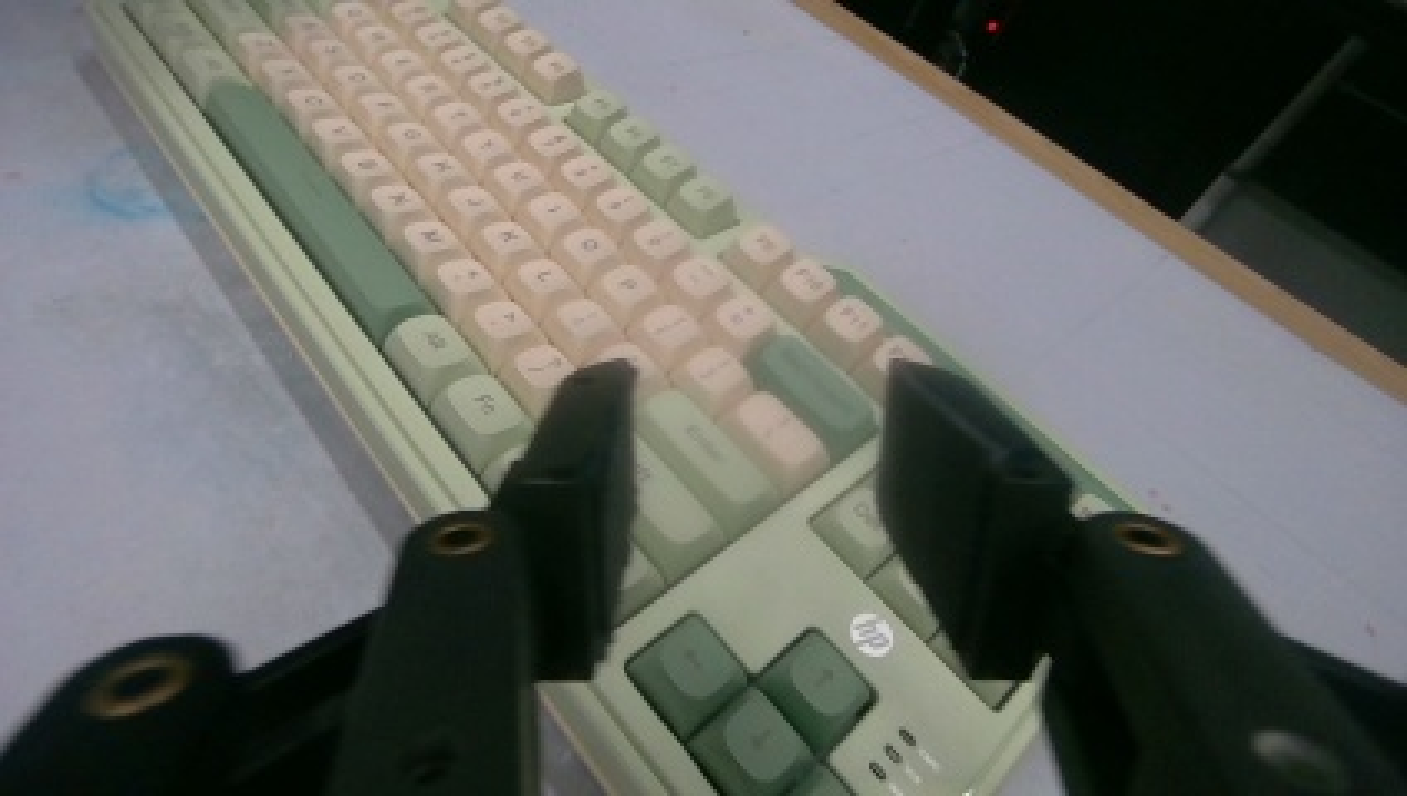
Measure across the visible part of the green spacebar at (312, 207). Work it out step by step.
Real span: about 1.7 cm
Edge pixels: (289, 225), (337, 189)
Apparent span = sqrt((337 - 289)^2 + (225 - 189)^2) = 60 px
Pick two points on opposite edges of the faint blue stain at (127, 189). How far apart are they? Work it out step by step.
Real span: about 1.6 cm
Edge pixels: (100, 208), (144, 178)
Apparent span = sqrt((144 - 100)^2 + (208 - 178)^2) = 53 px
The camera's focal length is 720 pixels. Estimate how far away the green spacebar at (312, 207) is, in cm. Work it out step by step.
Distance = focal length * real span / apparent span = 720 * 1.7 / 60 = 20.4 cm
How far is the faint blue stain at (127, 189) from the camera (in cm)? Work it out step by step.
Distance = focal length * real span / apparent span = 720 * 1.6 / 53 = 21.7 cm
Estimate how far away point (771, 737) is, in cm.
13.6
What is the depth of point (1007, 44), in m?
1.75
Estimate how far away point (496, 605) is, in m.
0.06
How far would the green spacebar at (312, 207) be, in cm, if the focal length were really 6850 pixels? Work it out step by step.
Distance = focal length * real span / apparent span = 6850 * 1.7 / 60 = 194.1 cm
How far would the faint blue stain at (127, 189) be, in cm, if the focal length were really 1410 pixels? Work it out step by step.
Distance = focal length * real span / apparent span = 1410 * 1.6 / 53 = 42.6 cm
